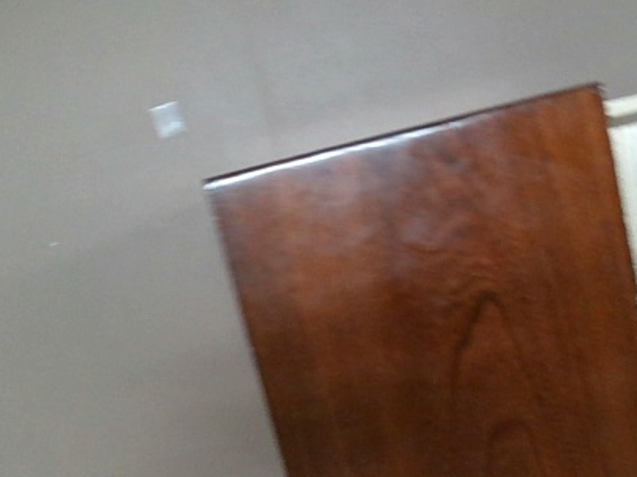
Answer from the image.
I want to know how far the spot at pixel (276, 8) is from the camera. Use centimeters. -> 57.8 cm
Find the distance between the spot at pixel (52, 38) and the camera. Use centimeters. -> 58.3 cm
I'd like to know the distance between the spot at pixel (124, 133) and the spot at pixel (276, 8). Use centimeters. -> 18.6 cm
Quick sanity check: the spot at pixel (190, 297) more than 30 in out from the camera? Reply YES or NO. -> NO
